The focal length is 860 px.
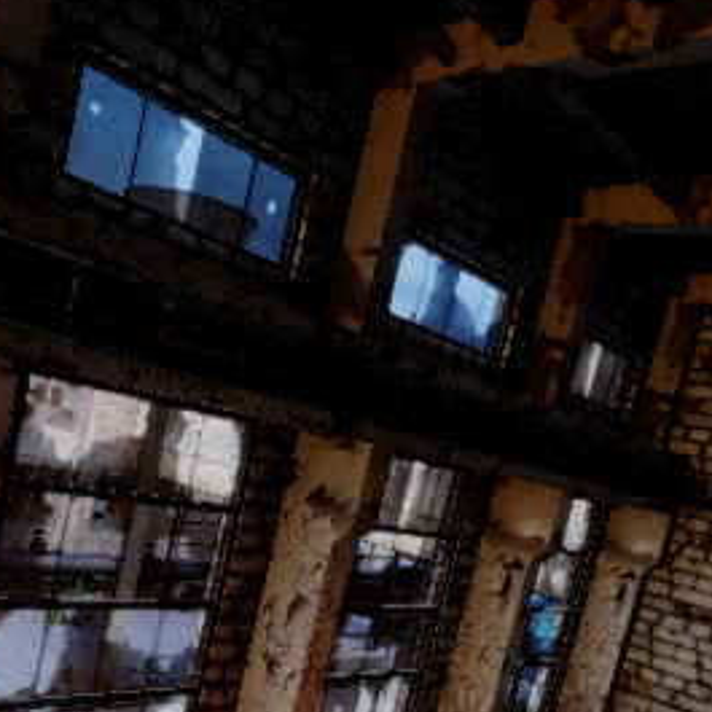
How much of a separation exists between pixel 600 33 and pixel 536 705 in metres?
11.7

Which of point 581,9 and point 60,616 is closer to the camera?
point 581,9

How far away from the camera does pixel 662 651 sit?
51.0 feet

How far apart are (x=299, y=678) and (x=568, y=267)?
23.8ft

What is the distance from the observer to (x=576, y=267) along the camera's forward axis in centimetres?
1318

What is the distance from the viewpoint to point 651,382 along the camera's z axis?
54.4 ft

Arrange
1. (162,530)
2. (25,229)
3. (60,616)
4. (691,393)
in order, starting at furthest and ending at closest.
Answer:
(162,530) > (60,616) > (691,393) > (25,229)

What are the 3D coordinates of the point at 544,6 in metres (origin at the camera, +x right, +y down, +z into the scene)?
(1.59, -2.99, 8.97)

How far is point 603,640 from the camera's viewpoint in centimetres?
1577

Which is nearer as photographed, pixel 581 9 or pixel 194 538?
pixel 581 9

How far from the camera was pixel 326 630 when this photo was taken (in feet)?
29.6

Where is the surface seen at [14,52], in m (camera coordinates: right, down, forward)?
(-2.38, -2.03, 6.18)

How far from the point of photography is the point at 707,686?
1496cm

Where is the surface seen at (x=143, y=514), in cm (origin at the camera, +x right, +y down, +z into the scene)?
(-480, 359, 1870)

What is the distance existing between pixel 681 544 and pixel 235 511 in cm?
999

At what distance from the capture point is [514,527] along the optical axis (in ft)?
41.6

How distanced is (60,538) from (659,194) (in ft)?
77.3

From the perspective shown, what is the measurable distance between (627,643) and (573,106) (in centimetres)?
997

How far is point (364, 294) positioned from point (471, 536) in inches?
191

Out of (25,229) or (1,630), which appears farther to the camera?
(1,630)

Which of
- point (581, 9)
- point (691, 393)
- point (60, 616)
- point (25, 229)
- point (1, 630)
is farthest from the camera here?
point (60, 616)

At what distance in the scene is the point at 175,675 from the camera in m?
21.1

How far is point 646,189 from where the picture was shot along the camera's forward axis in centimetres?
1287
